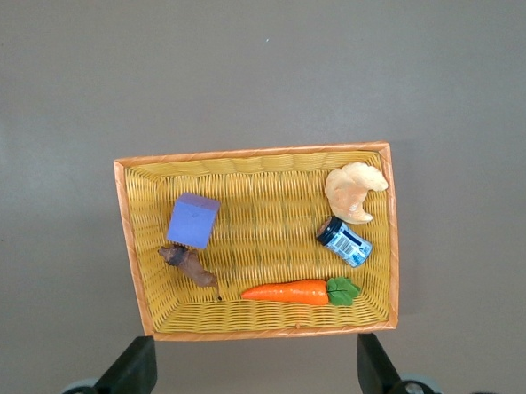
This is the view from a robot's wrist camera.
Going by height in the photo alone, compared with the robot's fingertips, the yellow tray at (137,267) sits higher.
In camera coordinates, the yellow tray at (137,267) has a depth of 51 cm.
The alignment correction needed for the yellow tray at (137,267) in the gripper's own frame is 20 cm left and 6 cm down.
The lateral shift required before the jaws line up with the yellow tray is 20 cm left.
